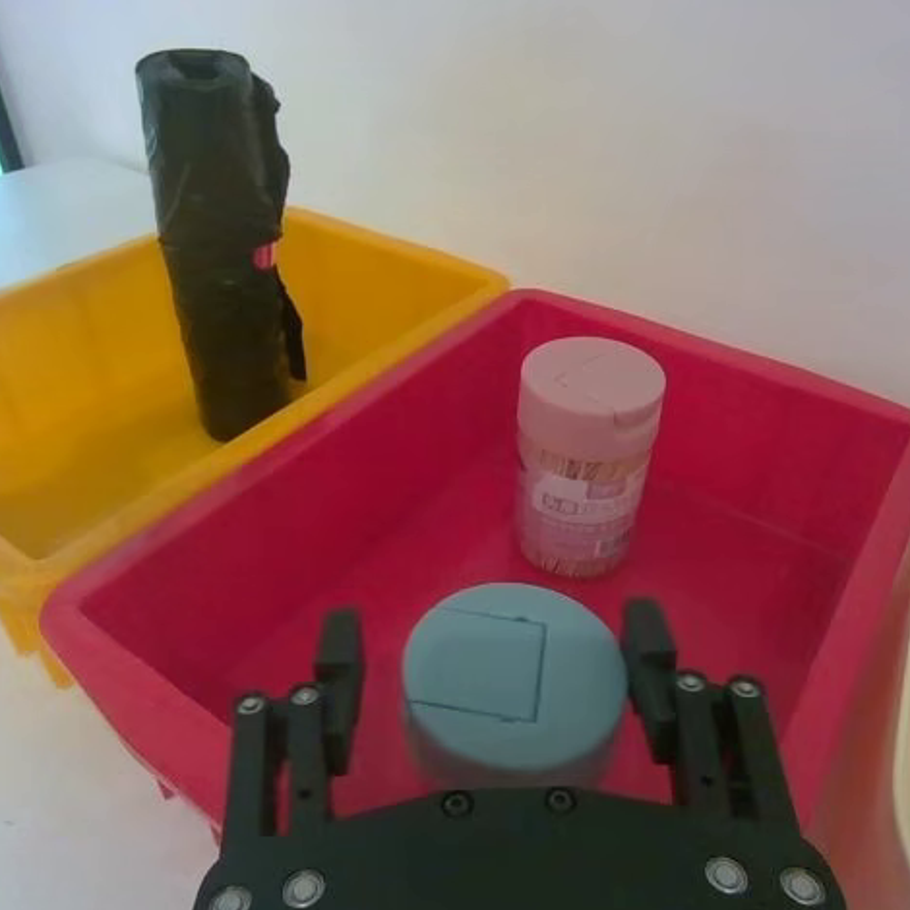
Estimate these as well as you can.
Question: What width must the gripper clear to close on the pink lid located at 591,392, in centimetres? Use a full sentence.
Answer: A gripper closing on the pink lid located at 591,392 needs an opening of about 4.7 cm.

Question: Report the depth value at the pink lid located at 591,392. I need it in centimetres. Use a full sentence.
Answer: The pink lid located at 591,392 is at a depth of 25.3 cm.

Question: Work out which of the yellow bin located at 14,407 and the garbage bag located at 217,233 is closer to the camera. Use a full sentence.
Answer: The nearer to the camera, of the yellow bin located at 14,407 and the garbage bag located at 217,233, is the garbage bag.

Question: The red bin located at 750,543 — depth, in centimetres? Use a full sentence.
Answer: From where the picture was taken, the red bin located at 750,543 is about 30.9 cm away.

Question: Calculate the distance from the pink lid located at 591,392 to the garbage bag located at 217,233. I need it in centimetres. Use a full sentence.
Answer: The distance of the pink lid located at 591,392 from the garbage bag located at 217,233 is about 15.9 cm.

